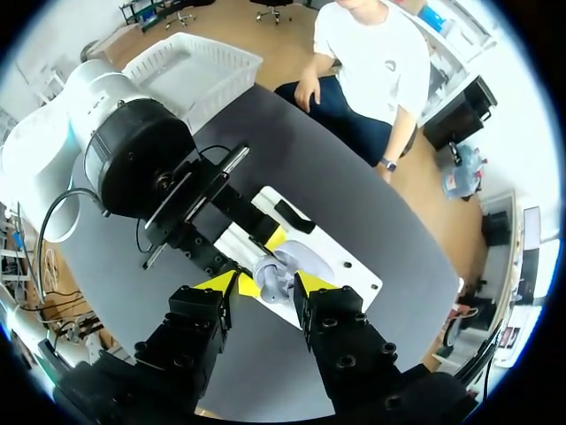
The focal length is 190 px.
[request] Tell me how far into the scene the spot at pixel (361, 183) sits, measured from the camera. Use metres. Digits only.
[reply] 0.346
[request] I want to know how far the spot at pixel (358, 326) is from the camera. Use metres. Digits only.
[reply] 0.062
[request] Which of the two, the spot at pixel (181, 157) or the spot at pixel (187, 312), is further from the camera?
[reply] spot at pixel (181, 157)
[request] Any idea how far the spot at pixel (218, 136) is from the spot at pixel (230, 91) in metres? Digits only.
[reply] 0.099
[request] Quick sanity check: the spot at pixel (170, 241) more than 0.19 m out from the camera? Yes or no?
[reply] No
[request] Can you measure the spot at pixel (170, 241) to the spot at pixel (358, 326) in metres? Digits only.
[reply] 0.131
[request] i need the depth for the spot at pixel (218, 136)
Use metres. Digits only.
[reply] 0.336
